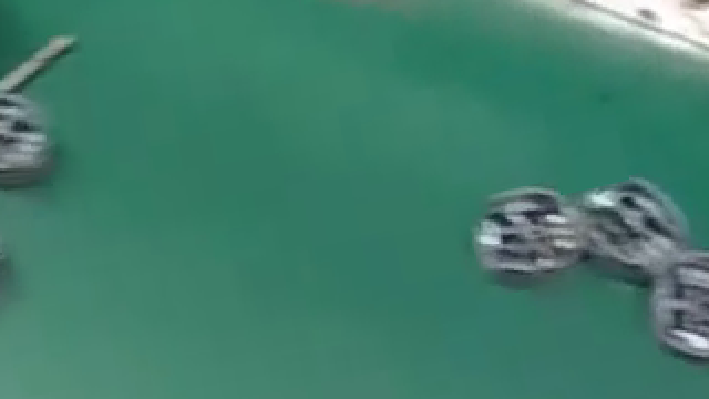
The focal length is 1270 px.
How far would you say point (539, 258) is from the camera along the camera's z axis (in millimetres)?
366

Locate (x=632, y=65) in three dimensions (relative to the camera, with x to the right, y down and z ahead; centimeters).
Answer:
(8.6, -4.2, 40.4)

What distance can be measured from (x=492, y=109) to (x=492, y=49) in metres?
0.02

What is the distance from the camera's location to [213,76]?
1.378 ft

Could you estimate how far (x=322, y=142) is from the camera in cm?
43.1

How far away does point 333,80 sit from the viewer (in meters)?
0.42

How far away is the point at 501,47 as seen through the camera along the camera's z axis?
41.4 cm

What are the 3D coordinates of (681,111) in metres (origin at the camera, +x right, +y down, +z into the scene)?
(0.100, -0.027, 0.401)

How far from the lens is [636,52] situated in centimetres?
40.3

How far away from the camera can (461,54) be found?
41.8 cm

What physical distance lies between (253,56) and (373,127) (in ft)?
0.15

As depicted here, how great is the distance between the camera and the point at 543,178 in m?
0.42

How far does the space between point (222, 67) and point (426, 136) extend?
7.2 cm

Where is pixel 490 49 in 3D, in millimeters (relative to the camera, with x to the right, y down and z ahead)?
(44, -49, 415)

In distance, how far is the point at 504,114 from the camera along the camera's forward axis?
42.1 cm

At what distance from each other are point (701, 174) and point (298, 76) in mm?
130

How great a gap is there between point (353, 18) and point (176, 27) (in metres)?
0.06

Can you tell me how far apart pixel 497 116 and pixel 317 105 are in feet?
0.19
